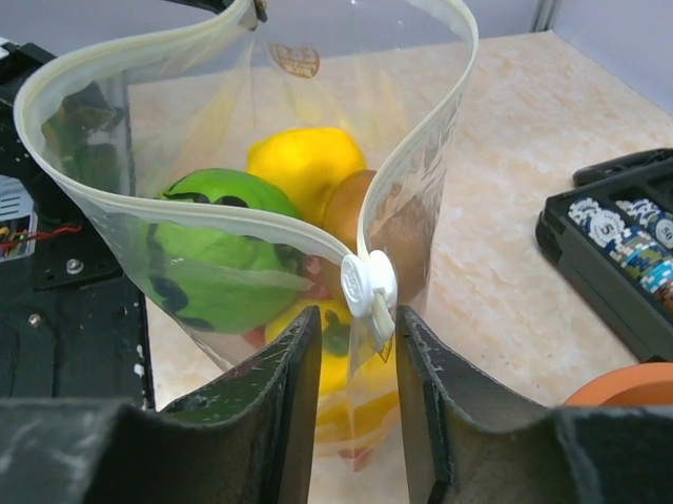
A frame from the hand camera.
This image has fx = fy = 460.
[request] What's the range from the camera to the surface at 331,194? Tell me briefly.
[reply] That's 245 mm.
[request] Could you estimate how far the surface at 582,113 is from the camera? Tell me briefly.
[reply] Approximately 604 mm.
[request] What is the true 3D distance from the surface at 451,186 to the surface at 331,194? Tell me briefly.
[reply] It's about 289 mm.
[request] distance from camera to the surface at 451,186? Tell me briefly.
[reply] It's roughly 499 mm from the lens.
